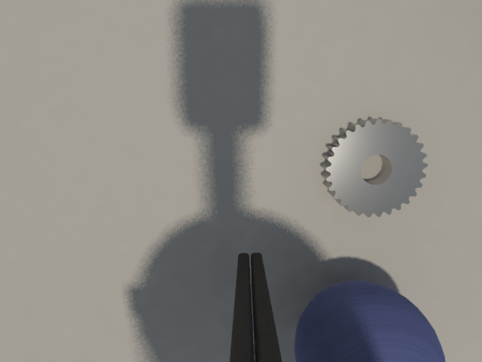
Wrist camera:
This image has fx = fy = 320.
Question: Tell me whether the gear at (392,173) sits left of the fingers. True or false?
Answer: false

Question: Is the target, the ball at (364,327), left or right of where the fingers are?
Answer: right

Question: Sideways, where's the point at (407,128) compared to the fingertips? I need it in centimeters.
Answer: 6 centimeters to the right

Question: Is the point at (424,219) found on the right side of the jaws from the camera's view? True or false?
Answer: true

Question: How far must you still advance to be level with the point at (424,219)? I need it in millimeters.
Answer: 13 millimeters

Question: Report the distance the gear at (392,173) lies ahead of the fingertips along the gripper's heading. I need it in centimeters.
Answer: 1 centimeter

